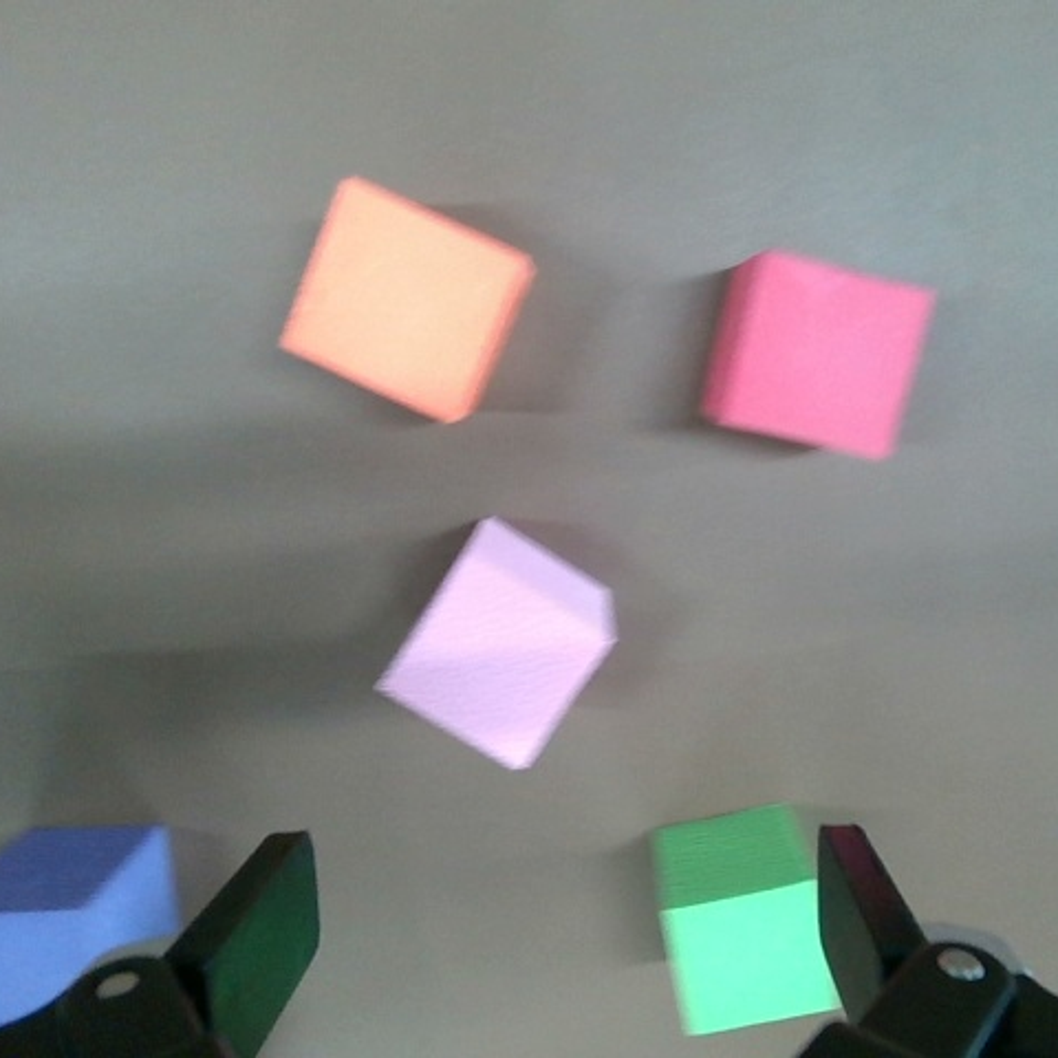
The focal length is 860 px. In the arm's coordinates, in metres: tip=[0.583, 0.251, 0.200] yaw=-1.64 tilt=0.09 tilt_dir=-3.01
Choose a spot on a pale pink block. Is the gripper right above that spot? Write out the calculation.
Pale pink block: pixel (514, 633)
Where the gripper would land: (583, 613)
Error right in the picture ≈ -0.024 m
Error up in the picture ≈ -0.004 m
Picture right, in the arm's axes = (cos(yaw), sin(yaw)) = (cos(-1.64), sin(-1.64)) = (-0.069, -0.998)
Picture up, in the arm's axes = (-sin(yaw), cos(yaw)) = (0.998, -0.069)
Move = error right × picture right + error up × picture up = -0.024 × (-0.069, -0.998) + (-0.004) × (0.998, -0.069) = (-0.002, 0.024) m
New position = tip + move = (0.583, 0.251) + (-0.002, 0.024) = (0.581, 0.275) m
Distance to move = √((-0.002)² + 0.024²) = 0.024 m
Lined up (within 0.02 m)? 0.024 ≥ 0.02, so no
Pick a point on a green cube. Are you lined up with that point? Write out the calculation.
Green cube: pixel (735, 871)
Where the gripper would land: (583, 613)
Error right in the picture ≈ 0.059 m
Error up in the picture ≈ -0.114 m
Picture right, in the arm's axes = (cos(yaw), sin(yaw)) = (cos(-1.64), sin(-1.64)) = (-0.069, -0.998)
Picture up, in the arm's axes = (-sin(yaw), cos(yaw)) = (0.998, -0.069)
Move = error right × picture right + error up × picture up = 0.059 × (-0.069, -0.998) + (-0.114) × (0.998, -0.069) = (-0.118, -0.051) m
New position = tip + move = (0.583, 0.251) + (-0.118, -0.051) = (0.465, 0.200) m
Distance to move = √((-0.118)² + (-0.051)²) = 0.129 m
Lined up (within 0.02 m)? 0.129 ≥ 0.02, so no
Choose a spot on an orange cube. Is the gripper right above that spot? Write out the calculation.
Orange cube: pixel (411, 296)
Where the gripper would land: (583, 613)
Error right in the picture ≈ -0.054 m
Error up in the picture ≈ 0.113 m
Picture right, in the arm's axes = (cos(yaw), sin(yaw)) = (cos(-1.64), sin(-1.64)) = (-0.069, -0.998)
Picture up, in the arm's axes = (-sin(yaw), cos(yaw)) = (0.998, -0.069)
Move = error right × picture right + error up × picture up = -0.054 × (-0.069, -0.998) + 0.113 × (0.998, -0.069) = (0.116, 0.046) m
New position = tip + move = (0.583, 0.251) + (0.116, 0.046) = (0.699, 0.297) m
Distance to move = √(0.116² + 0.046²) = 0.125 m
Lined up (within 0.02 m)? 0.125 ≥ 0.02, so no
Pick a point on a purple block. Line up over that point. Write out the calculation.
Purple block: pixel (73, 893)
Where the gripper would land: (583, 613)
Error right in the picture ≈ -0.202 m
Error up in the picture ≈ -0.110 m
Picture right, in the arm's axes = (cos(yaw), sin(yaw)) = (cos(-1.64), sin(-1.64)) = (-0.069, -0.998)
Picture up, in the arm's axes = (-sin(yaw), cos(yaw)) = (0.998, -0.069)
Move = error right × picture right + error up × picture up = -0.202 × (-0.069, -0.998) + (-0.110) × (0.998, -0.069) = (-0.096, 0.209) m
New position = tip + move = (0.583, 0.251) + (-0.096, 0.209) = (0.487, 0.460) m
Distance to move = √((-0.096)² + 0.209²) = 0.230 m
Already lined up (within 0.02 m)? 0.230 ≥ 0.02, so no
